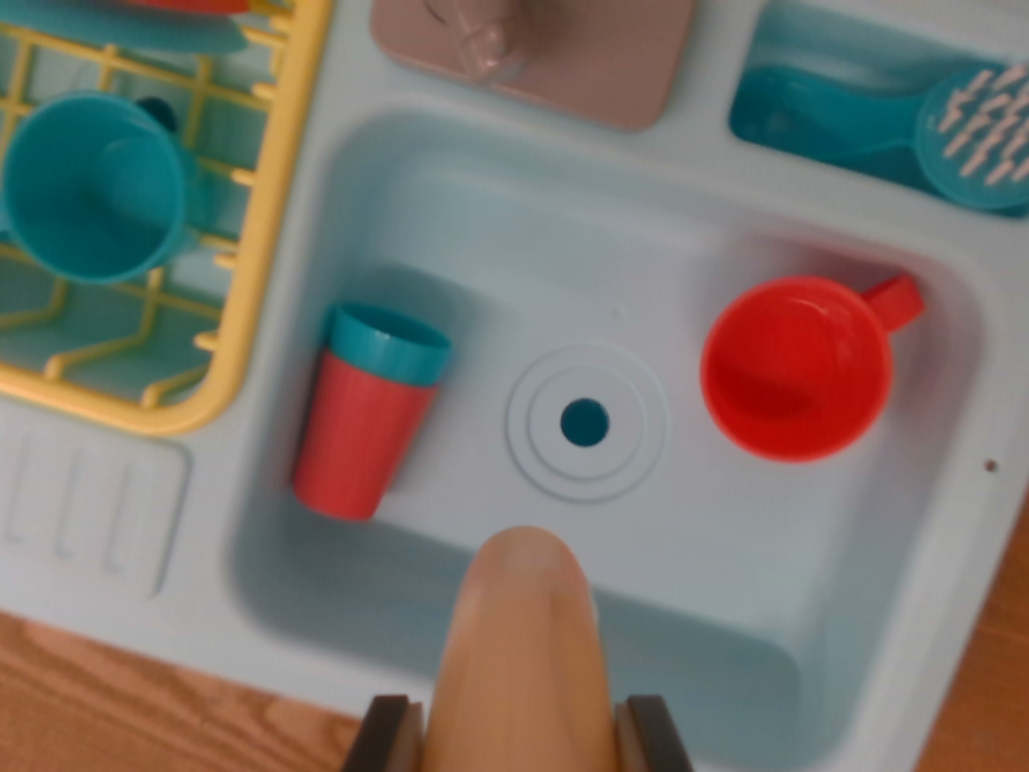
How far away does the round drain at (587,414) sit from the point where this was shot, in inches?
14.2in.
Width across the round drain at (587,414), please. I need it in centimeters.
5.8cm.
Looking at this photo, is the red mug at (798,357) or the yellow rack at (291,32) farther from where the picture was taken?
The red mug.
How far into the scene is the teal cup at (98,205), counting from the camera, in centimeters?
34.6cm.
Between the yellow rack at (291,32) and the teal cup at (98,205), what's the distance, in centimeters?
11.3cm.
